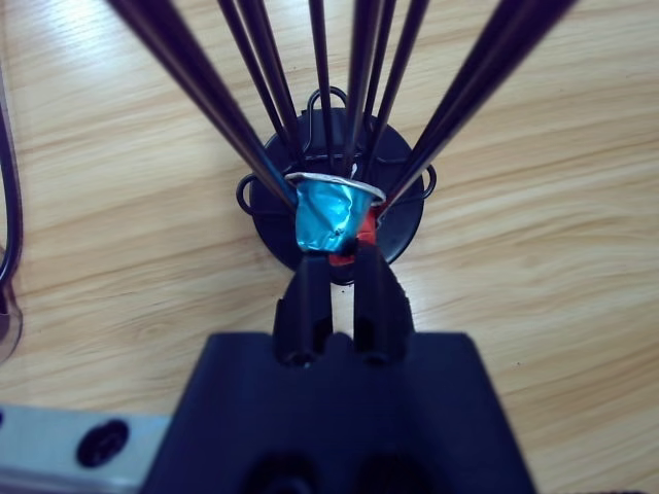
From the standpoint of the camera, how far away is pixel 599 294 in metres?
0.210

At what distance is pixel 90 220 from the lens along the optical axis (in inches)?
7.71

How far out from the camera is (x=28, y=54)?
0.638 ft

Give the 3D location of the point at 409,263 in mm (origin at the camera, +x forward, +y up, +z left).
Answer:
(205, -1, -48)

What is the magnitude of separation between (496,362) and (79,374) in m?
0.274

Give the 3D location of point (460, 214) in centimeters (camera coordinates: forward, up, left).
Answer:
(20.6, 3.2, -8.3)

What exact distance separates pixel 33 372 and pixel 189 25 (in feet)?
0.822

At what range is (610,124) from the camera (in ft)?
0.694

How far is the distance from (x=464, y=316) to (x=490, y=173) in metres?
0.099

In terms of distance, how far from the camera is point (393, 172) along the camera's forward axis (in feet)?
0.656

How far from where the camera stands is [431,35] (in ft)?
0.677

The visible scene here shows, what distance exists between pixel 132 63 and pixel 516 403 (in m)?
0.343

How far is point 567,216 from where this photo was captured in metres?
0.210

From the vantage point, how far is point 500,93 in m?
0.208
